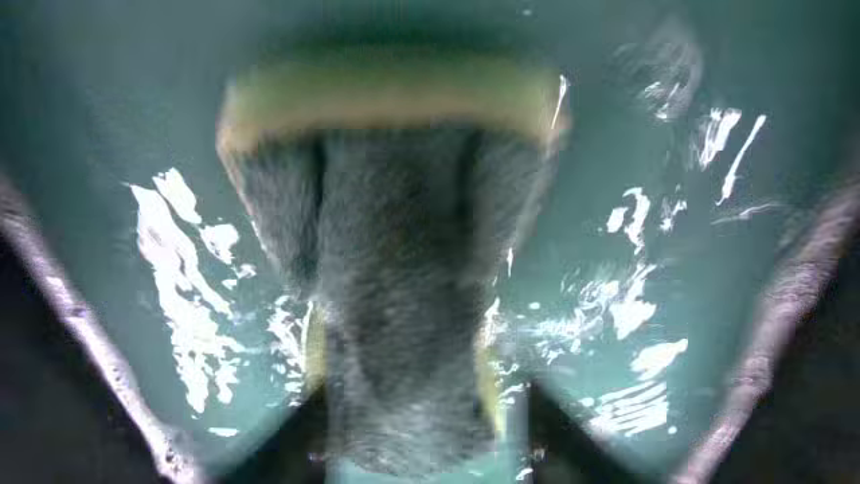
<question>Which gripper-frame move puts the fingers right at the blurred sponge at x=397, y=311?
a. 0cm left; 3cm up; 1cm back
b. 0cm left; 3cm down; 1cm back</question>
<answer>a. 0cm left; 3cm up; 1cm back</answer>
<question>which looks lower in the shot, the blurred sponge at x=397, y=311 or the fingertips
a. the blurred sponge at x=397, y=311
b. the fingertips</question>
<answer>b. the fingertips</answer>
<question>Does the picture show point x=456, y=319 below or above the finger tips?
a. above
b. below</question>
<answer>a. above</answer>
